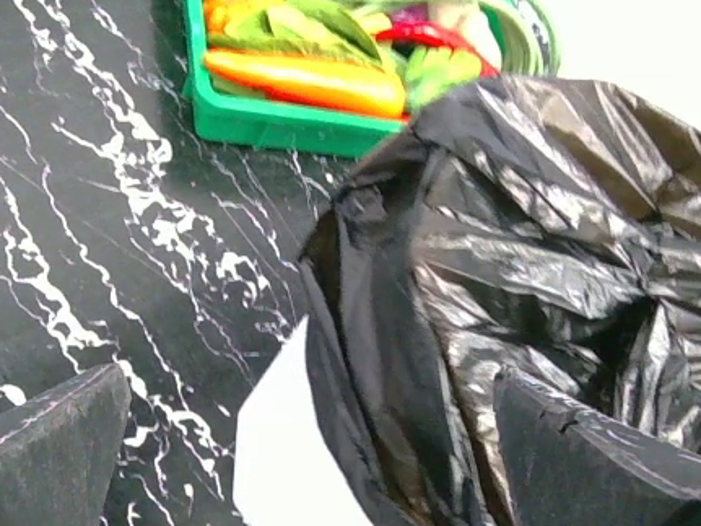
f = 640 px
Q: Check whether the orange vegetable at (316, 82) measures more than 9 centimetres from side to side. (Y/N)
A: N.
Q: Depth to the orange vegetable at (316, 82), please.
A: 50.9 centimetres.
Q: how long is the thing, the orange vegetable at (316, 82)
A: close to 17.2 centimetres
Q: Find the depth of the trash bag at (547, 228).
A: Roughly 19.6 centimetres from the viewpoint.
